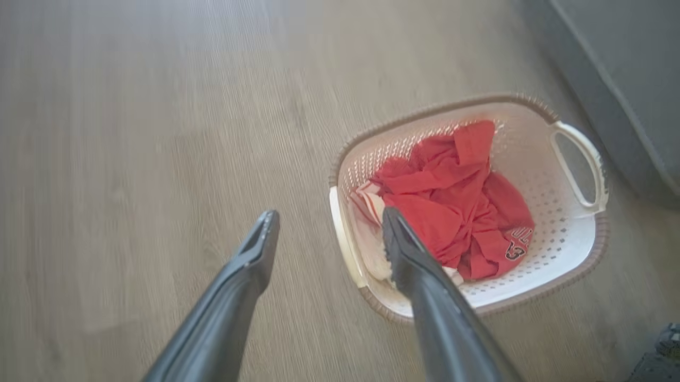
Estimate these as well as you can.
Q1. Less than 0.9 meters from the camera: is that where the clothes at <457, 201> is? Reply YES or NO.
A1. YES

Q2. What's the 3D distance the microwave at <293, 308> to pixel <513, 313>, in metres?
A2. not found

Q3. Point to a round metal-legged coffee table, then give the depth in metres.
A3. no round metal-legged coffee table visible

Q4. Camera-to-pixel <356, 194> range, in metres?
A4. 0.371 meters

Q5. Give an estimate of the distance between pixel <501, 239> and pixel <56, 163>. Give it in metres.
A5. 0.875 meters

